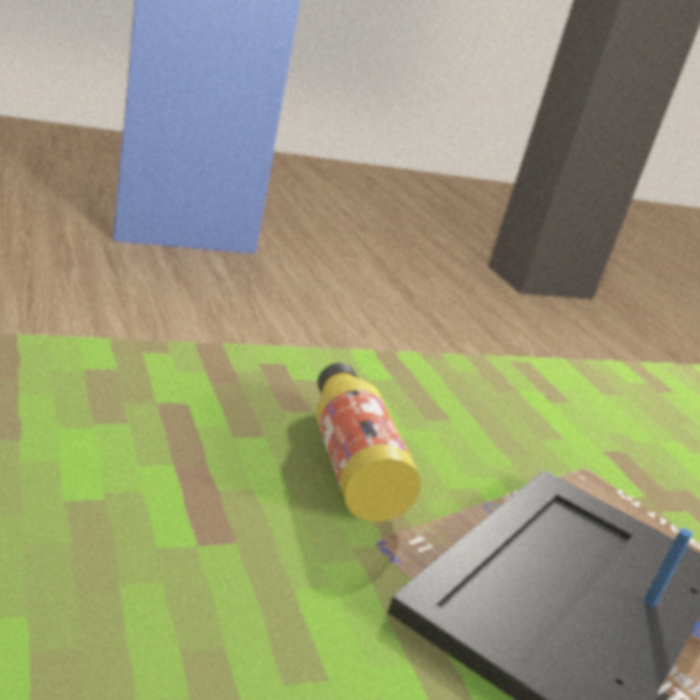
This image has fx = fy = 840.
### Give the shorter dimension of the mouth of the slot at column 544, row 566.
5 centimetres

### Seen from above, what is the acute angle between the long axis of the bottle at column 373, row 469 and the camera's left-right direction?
77°

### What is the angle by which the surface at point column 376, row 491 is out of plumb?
0°

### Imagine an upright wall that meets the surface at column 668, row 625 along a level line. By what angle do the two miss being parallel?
90°

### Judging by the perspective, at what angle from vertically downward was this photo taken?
66°

